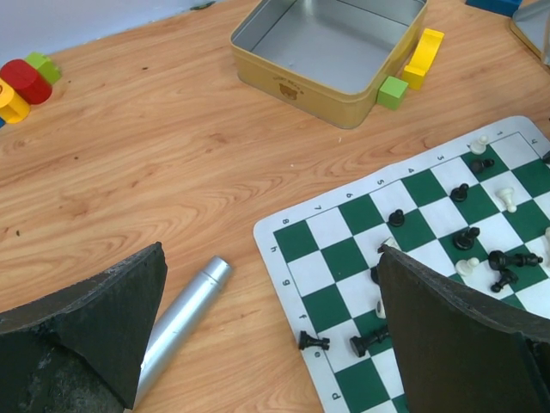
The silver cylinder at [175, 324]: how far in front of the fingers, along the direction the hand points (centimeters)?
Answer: 5.0 centimeters
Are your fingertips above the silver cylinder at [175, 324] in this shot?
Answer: yes
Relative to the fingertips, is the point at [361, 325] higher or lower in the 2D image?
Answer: lower
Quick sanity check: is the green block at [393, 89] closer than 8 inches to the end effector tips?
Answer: no
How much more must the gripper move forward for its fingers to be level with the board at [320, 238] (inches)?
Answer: 5.5 inches
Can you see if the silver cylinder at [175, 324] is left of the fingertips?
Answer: yes
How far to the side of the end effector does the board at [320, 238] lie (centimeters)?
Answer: right 4.8 centimeters
